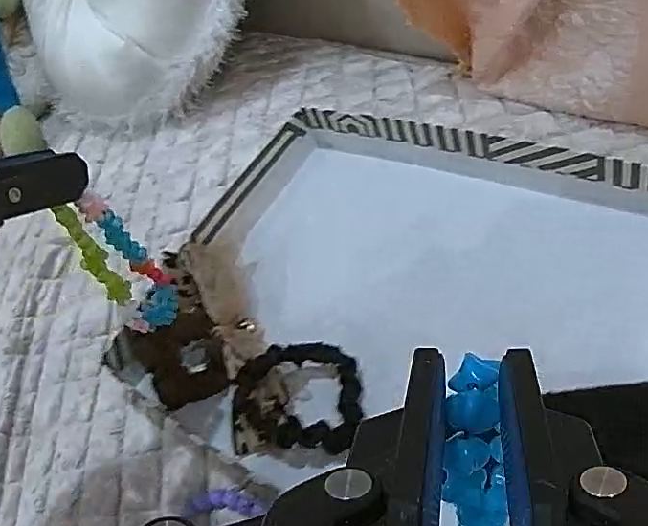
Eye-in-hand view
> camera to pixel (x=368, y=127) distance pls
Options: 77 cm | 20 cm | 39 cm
39 cm
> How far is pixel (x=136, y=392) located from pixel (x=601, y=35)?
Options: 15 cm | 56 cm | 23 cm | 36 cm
36 cm
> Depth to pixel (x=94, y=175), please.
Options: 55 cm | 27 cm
55 cm
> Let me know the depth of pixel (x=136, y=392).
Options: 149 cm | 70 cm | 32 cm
32 cm
